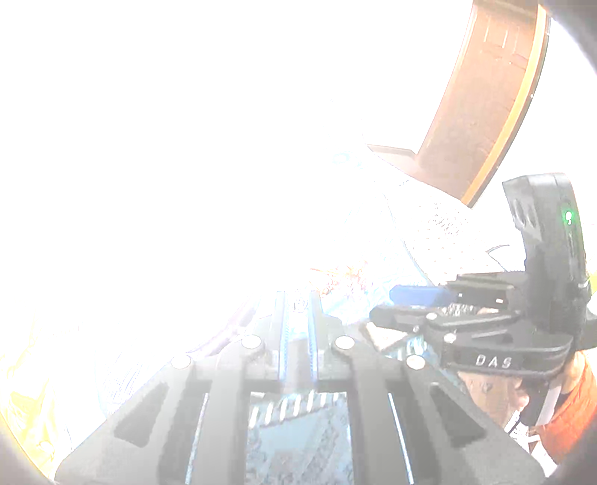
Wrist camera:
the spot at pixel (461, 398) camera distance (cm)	4
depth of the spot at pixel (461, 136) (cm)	140
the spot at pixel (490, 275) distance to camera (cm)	15
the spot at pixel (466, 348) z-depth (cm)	8
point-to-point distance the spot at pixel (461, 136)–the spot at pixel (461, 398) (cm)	208
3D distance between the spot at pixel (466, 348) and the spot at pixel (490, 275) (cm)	11
